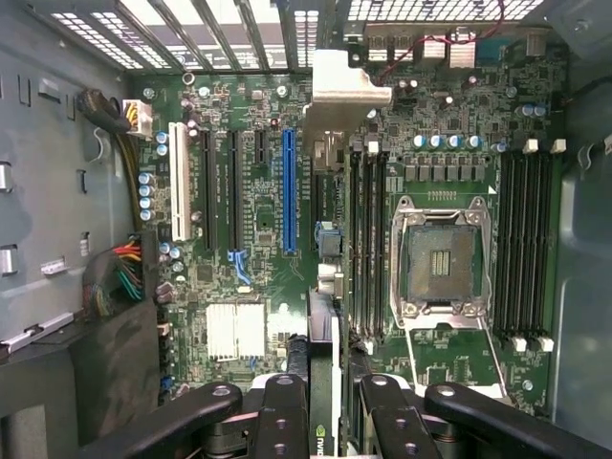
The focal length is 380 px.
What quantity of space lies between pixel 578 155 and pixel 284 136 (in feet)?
0.695

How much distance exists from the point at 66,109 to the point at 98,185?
0.051 meters

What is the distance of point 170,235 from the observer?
0.943 feet

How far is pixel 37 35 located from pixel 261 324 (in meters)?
0.225

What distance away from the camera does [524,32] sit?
24.9 cm

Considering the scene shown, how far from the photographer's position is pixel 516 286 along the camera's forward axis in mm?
289

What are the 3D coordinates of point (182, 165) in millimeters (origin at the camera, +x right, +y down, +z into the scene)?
(-90, -50, 276)

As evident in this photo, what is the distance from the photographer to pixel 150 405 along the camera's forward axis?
0.875 feet

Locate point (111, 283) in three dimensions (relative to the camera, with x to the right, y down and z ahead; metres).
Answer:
(-0.124, 0.032, 0.239)

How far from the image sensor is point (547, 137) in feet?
0.917

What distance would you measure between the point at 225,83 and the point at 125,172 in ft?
0.328

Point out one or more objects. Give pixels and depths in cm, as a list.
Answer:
- gpu (324, 330): 13.8 cm
- board (250, 259): 29.2 cm
- open socket (439, 261): 28.9 cm

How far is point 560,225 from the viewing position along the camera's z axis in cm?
28.6

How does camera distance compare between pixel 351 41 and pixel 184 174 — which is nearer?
pixel 351 41

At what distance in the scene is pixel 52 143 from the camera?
0.203 metres

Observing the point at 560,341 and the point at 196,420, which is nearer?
the point at 196,420

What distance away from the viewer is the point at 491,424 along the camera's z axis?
3.35 inches

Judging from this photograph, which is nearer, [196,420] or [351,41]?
[196,420]
